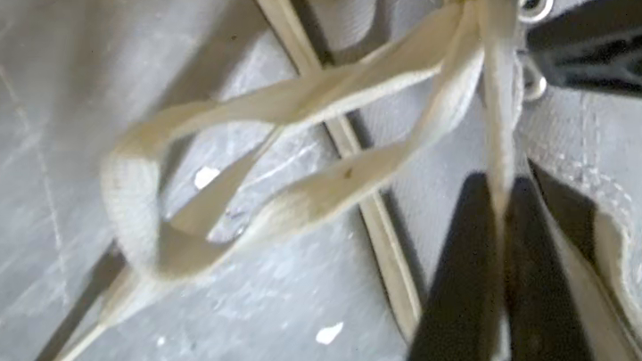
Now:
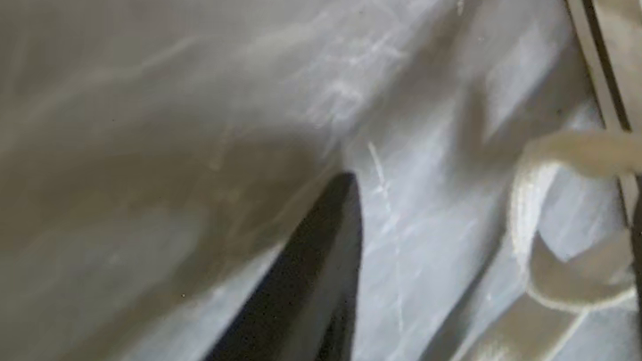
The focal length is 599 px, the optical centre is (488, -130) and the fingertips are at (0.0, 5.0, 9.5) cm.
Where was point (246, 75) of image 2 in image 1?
out of view
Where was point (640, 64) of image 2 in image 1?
out of view
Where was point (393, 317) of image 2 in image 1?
[48, 231]
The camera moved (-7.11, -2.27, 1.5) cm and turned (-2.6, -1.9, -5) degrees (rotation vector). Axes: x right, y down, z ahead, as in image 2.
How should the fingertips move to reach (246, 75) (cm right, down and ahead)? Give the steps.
Match in image 1: out of view, so can't triangulate
Depth ≈ 8.9 cm
Right of the camera ≈ -3.6 cm
Down from the camera ≈ 2.8 cm
From the fingertips = (right, down, depth) - fingertips = (-3.6, 2.8, 8.9) - (0.0, 5.0, 9.5) = (-3.6, -2.2, -0.6) cm
Would closing now pinch that exact spot? no
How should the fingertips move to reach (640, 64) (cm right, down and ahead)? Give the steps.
Match in image 1: out of view, so can't triangulate
Depth ≈ 10.8 cm
Right of the camera ≈ 2.7 cm
Down from the camera ≈ 3.3 cm
From the fingertips = (right, down, depth) - fingertips = (2.7, 3.3, 10.8) - (0.0, 5.0, 9.5) = (2.7, -1.7, 1.3) cm
Would closing now pinch that exact spot? no
